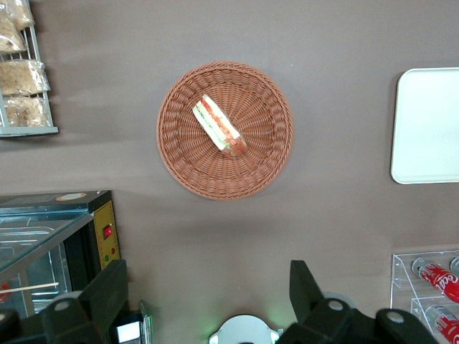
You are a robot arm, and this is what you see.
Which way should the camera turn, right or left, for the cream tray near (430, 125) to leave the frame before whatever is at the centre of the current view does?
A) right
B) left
B)
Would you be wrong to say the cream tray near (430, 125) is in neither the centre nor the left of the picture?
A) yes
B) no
B)
